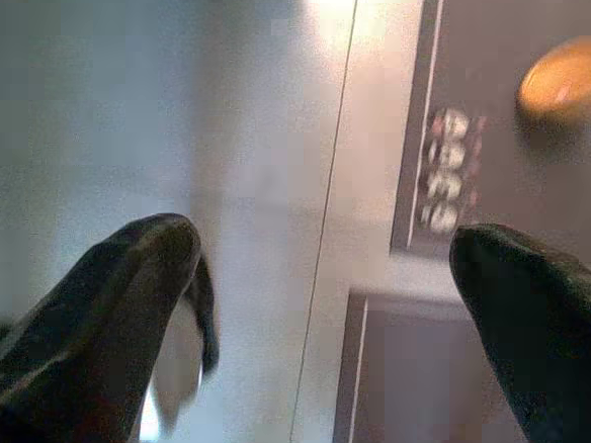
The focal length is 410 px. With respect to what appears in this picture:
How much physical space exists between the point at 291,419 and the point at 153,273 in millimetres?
640

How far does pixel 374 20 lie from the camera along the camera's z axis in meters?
0.630

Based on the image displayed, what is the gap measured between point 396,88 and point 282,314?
1.283 feet

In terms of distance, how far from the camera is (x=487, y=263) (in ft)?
0.287

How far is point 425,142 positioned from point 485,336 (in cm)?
60.7

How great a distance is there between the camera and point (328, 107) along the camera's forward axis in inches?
24.58

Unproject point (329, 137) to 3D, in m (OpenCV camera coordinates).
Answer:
(0.051, -0.130, 0.626)

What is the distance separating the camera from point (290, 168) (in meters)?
0.621

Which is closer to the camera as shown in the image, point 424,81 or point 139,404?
point 139,404

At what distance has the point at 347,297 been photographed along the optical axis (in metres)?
0.638

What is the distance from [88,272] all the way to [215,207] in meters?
0.547

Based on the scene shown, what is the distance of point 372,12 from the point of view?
0.629m

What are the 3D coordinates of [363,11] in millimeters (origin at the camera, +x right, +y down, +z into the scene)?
(106, -327, 627)

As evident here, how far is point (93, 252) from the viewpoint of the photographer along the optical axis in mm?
75

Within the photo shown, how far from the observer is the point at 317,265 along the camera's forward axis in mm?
631

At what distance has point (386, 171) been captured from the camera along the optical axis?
637mm

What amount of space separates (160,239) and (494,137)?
0.720 m

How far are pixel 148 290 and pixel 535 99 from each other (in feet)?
2.540

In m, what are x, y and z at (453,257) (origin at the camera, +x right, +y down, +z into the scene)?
(0.040, 0.009, 0.105)

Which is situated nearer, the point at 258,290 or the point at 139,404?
the point at 139,404
